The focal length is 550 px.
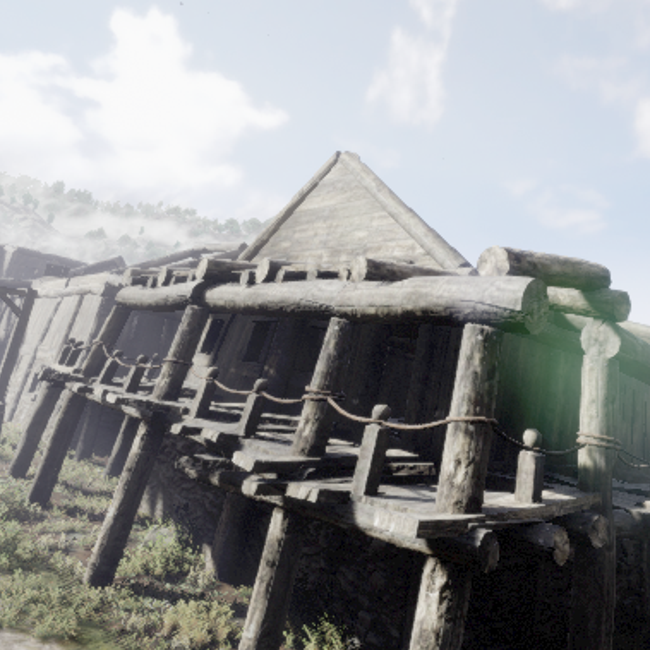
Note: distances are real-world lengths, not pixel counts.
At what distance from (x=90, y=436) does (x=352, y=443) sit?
1183 cm

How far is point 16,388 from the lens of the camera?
24.5 meters

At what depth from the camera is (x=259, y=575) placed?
6.88 m

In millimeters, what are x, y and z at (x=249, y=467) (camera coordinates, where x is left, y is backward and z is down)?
(748, -6439, 1500)

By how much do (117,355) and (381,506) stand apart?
8891mm

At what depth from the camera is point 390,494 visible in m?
6.20

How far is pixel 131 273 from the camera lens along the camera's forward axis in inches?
564

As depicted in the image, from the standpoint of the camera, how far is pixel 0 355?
2783 centimetres

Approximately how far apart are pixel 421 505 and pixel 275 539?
204cm

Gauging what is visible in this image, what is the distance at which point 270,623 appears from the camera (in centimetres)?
675

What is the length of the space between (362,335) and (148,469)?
4.24 metres

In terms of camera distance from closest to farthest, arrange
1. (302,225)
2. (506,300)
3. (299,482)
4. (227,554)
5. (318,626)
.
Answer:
1. (506,300)
2. (299,482)
3. (318,626)
4. (227,554)
5. (302,225)

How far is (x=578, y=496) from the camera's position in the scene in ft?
19.8

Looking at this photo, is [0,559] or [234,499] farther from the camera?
[234,499]

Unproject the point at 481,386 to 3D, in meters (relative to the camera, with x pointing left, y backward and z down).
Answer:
(-1.55, -5.30, 0.59)

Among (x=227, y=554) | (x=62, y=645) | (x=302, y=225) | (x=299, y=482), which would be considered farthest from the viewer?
(x=302, y=225)

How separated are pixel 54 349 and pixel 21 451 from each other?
8.24m

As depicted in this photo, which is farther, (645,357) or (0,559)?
(0,559)

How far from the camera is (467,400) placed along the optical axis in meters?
5.30

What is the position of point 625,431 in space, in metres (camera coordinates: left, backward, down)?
(-6.44, -11.26, 2.27)

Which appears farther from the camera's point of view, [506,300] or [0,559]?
[0,559]

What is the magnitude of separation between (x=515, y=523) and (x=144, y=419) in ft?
22.8

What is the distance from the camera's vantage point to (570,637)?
618 centimetres
